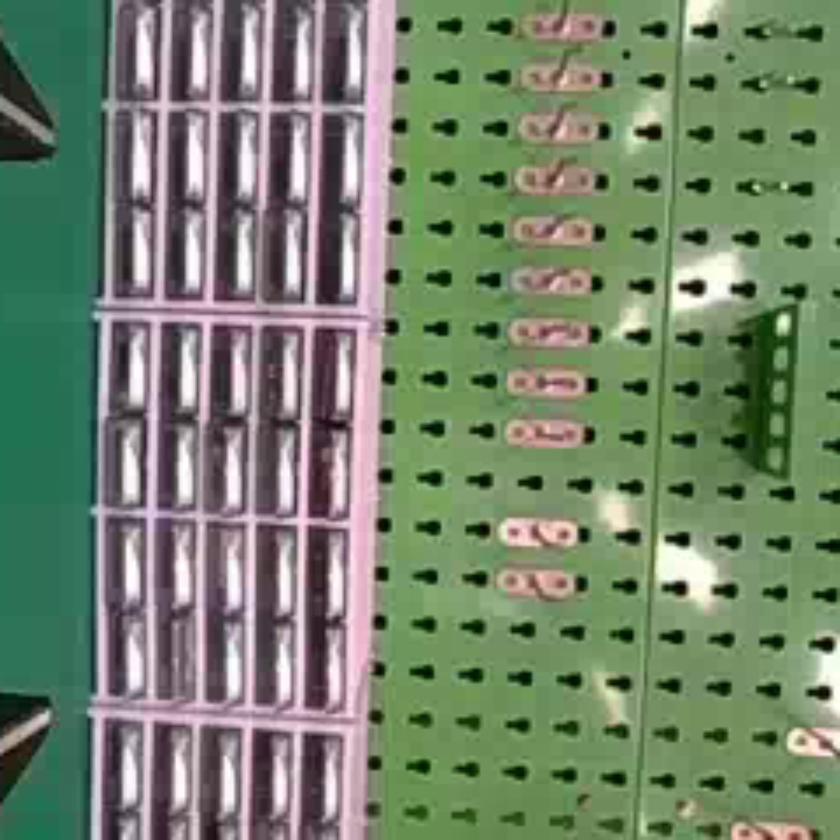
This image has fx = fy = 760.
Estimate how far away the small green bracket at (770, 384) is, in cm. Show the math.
True span ≈ 15.6 cm
Endpoints: (767, 473), (774, 309)
Span in pixels = √((774 - 767)² + (473 - 309)²) = 164 px
Depth = focal length × true span / span in pixels = 760 × 15.6 / 164 = 72.3 cm
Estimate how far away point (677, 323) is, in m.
0.738
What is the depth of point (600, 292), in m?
0.742
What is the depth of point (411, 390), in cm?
75.5
